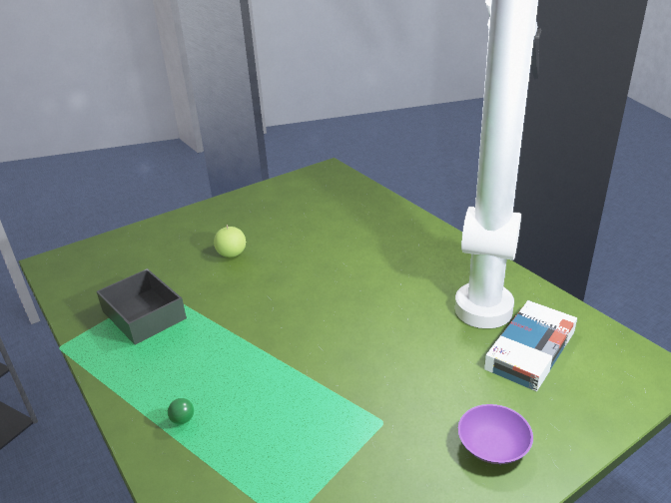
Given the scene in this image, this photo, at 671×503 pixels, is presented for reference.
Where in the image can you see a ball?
[180, 411]

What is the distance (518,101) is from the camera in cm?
90.3

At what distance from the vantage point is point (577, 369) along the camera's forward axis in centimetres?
102.9

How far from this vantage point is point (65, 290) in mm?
1291

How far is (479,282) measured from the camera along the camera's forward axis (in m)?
1.101

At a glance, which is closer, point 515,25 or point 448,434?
point 515,25

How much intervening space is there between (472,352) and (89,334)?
0.699 m

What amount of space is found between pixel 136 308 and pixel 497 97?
0.775 meters

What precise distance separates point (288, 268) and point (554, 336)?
21.75 inches

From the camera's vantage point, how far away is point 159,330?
1162mm

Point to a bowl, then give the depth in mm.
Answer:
(495, 433), 923 mm

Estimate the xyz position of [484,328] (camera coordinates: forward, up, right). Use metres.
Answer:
(1.127, -0.140, 0.271)

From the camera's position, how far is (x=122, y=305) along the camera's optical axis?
123.3 cm

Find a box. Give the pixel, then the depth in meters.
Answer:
(530, 345), 1.033 meters

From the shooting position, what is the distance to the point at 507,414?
3.045ft

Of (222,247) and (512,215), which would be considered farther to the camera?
(222,247)

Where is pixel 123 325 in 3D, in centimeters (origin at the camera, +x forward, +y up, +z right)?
(114.5, -13.5, -38.4)

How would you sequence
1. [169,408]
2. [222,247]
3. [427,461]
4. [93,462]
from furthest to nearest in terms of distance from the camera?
[93,462], [222,247], [169,408], [427,461]

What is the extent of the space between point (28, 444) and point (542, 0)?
82.68 inches

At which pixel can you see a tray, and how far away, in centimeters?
(139, 302), 123.9 centimeters

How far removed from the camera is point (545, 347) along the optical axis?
1.027 metres
